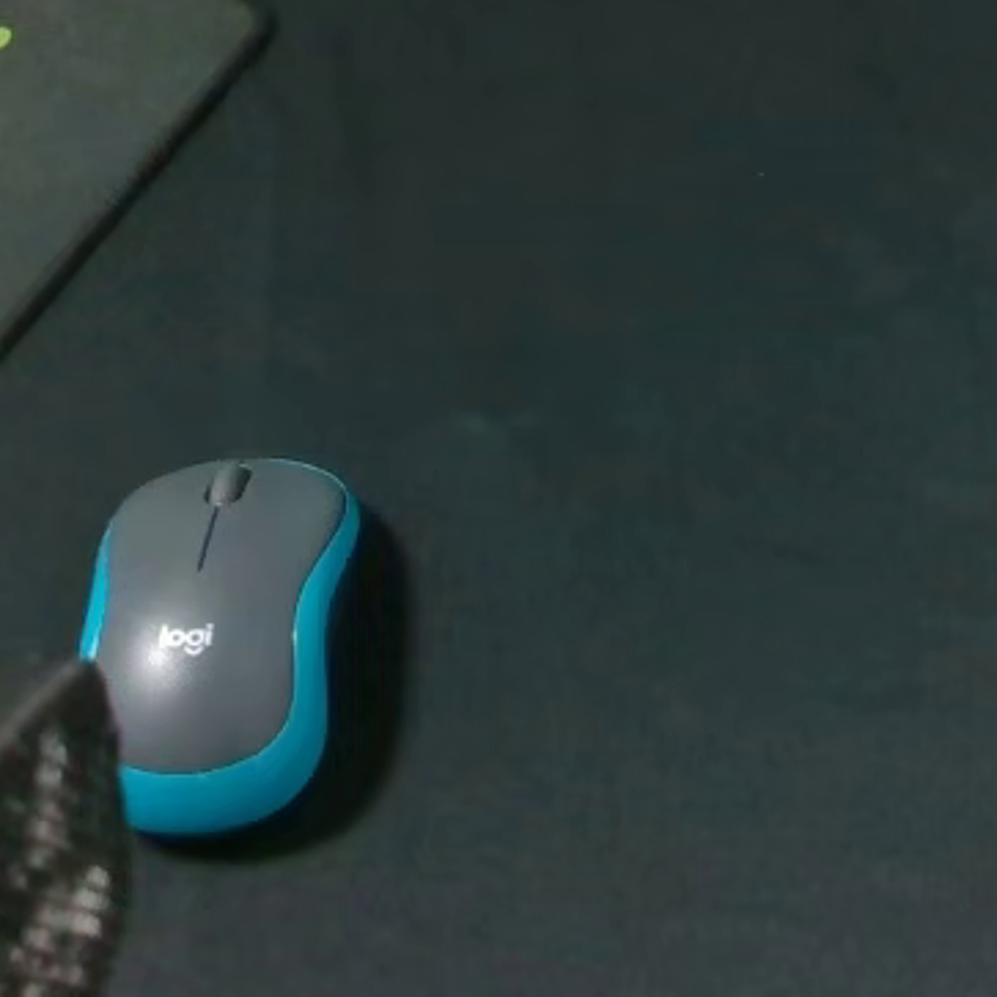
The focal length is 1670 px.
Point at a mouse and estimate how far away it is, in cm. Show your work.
Location: (223, 556)
Endpoints: (180, 836), (239, 459)
Size in the image = √((239 − 180)² + (836 − 459)²) = 382 px
Physical size ≈ 8.9 cm
Depth = focal length × physical size / size in the image = 1670 × 8.9 / 382 = 38.9 cm
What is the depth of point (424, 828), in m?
0.373
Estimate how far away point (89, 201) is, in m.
0.491
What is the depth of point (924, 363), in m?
0.463
